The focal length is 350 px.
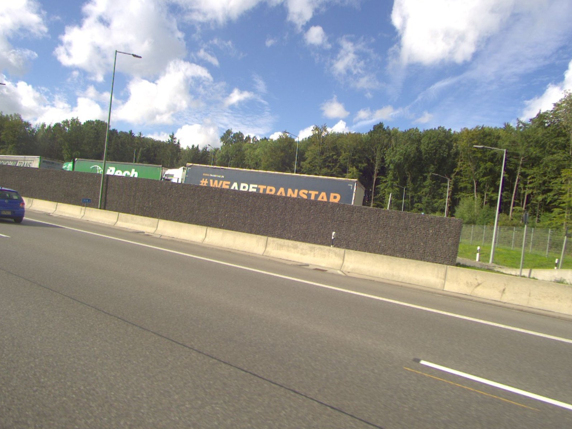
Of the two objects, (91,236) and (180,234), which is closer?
(91,236)

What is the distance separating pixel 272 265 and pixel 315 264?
6.43 feet

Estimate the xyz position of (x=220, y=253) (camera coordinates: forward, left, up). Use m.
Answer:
(14.03, 2.61, -1.49)

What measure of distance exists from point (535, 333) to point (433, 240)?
1122cm

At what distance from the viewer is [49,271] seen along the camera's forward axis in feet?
22.5

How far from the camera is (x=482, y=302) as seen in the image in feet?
32.4

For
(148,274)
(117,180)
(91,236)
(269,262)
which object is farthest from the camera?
(117,180)

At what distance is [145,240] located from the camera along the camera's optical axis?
50.4 feet

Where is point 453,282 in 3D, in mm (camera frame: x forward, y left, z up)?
(11007, -5274, -2064)

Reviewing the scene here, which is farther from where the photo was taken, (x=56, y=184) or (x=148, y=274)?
(x=56, y=184)

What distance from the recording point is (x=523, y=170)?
76.0m

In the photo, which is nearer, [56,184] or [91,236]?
[91,236]

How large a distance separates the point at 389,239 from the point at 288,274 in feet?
32.0

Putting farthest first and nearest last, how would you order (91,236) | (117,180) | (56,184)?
(56,184) > (117,180) > (91,236)

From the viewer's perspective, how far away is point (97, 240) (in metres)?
12.9

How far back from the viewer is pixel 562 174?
61.5 metres

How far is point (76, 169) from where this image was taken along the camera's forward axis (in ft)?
121

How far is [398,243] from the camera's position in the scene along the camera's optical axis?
18562 mm

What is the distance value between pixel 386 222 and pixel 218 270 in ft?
38.5

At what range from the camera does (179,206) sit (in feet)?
78.9

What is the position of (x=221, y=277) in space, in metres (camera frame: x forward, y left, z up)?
(8.57, 1.58, -1.49)

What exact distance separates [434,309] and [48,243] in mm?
10959

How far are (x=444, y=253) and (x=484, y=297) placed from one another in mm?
7405
